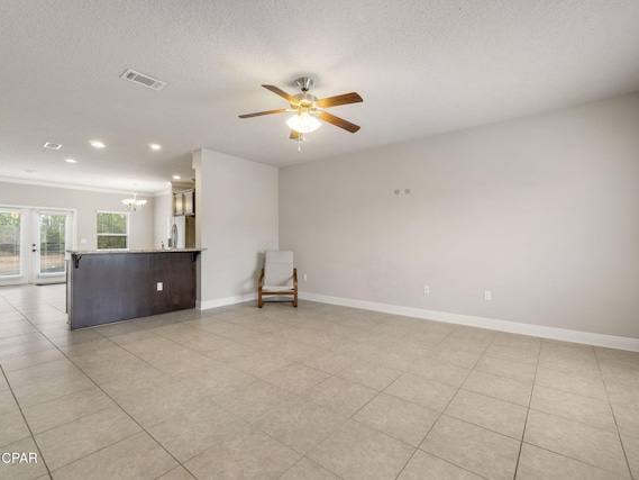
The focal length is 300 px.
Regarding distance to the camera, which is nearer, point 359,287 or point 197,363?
point 197,363

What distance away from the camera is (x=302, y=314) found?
4.85 meters

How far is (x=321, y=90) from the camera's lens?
3088mm

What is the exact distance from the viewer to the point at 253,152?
5331 mm

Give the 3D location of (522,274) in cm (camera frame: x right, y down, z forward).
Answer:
(255, 44, 383)

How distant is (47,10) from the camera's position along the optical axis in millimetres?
1993

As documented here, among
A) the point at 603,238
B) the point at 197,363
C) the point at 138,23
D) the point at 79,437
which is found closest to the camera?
the point at 79,437

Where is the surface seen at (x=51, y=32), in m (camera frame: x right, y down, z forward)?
(-1.98, -1.53, 2.19)

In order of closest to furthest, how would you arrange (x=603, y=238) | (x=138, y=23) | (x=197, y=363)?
(x=138, y=23)
(x=197, y=363)
(x=603, y=238)

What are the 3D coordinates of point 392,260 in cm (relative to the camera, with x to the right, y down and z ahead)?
(119, 33, 495)

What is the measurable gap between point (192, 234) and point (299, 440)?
5269 mm

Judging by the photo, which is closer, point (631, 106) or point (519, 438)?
point (519, 438)

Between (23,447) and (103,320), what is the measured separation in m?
2.86

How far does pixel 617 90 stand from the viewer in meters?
3.18

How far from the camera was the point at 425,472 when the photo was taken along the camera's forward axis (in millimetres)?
1532

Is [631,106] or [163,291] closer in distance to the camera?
[631,106]

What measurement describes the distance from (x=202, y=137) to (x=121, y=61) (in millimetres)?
1975

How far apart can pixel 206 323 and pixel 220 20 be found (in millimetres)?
3596

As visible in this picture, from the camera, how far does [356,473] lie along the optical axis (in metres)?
1.52

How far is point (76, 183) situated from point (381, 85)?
887 cm

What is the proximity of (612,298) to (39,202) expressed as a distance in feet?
37.9

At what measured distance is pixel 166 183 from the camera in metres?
8.45

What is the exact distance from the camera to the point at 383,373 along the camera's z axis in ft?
8.81
